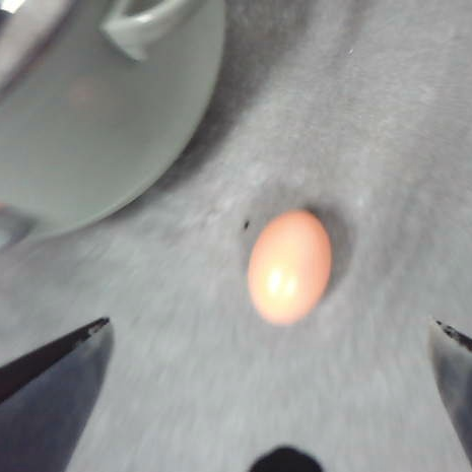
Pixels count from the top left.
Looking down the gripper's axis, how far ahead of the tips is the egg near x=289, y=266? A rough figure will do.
11 centimeters
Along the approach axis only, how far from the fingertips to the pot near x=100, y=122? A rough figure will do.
11 centimeters
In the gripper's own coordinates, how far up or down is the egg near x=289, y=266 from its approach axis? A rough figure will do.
down by 2 centimeters
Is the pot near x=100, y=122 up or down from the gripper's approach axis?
up
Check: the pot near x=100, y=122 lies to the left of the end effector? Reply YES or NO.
YES
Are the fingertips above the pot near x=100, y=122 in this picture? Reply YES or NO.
NO
